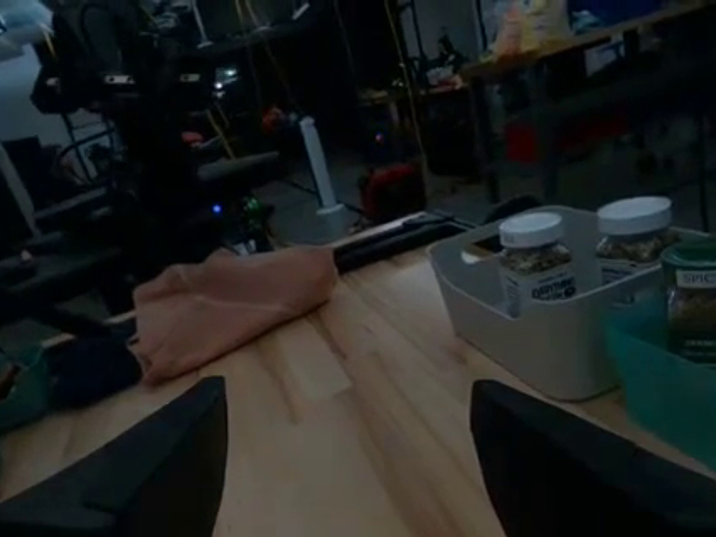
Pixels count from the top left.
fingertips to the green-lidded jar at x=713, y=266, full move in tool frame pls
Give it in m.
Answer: 0.192 m right, then 0.021 m down, then 0.165 m forward
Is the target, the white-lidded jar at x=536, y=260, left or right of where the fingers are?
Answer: right
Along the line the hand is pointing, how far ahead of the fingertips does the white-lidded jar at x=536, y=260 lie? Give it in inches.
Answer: 11.5 in
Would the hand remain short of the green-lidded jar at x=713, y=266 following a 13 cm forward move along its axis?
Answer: yep
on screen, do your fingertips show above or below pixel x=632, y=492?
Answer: above
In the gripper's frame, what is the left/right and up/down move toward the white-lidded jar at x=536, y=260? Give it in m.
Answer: 0.157 m right, then 0.054 m down
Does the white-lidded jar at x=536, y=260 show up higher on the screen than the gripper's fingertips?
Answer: yep
